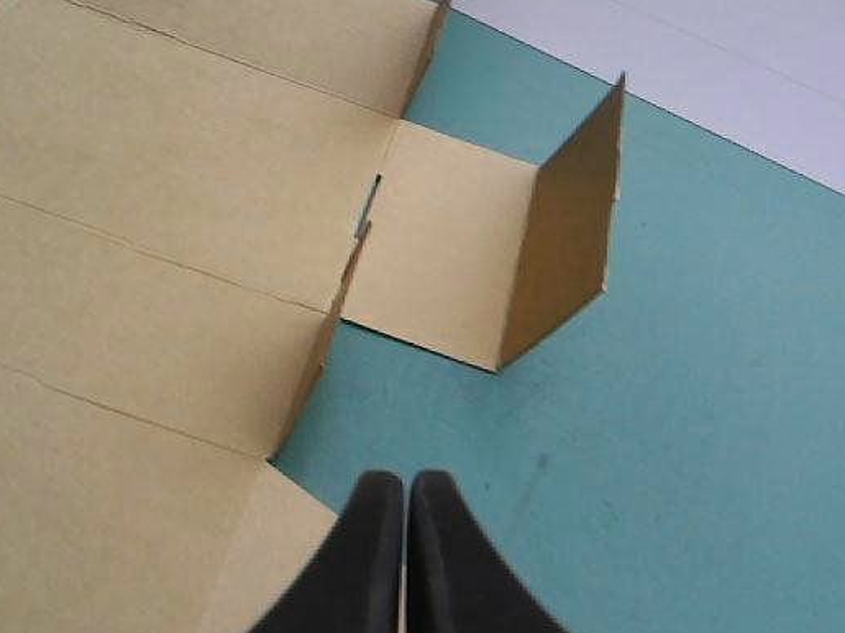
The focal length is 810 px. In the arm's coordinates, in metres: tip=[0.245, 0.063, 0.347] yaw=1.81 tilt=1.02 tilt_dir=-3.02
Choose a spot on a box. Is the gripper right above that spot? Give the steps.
Box: pixel (122, 176)
Spot straight below the gripper: below the picture
Offset right in the picture: about -0.121 m
Offset up in the picture: about 0.316 m
Picture right, in the arm's axes = (cos(yaw), sin(yaw)) = (cos(1.81), sin(1.81)) = (-0.237, 0.972)
Picture up, in the arm's axes = (-sin(yaw), cos(yaw)) = (-0.972, -0.237)
Move = offset right * picture right + offset up * picture up = -0.121 * (-0.237, 0.972) + 0.316 * (-0.972, -0.237) = (-0.278, -0.193) m
Target = tip + move = (0.245, 0.063) + (-0.278, -0.193) = (-0.033, -0.130) m
Distance to move = sqrt((-0.278)^2 + (-0.193)^2) = 0.338 m
Lined up (within 0.02 m)? 0.338 >= 0.02, so no
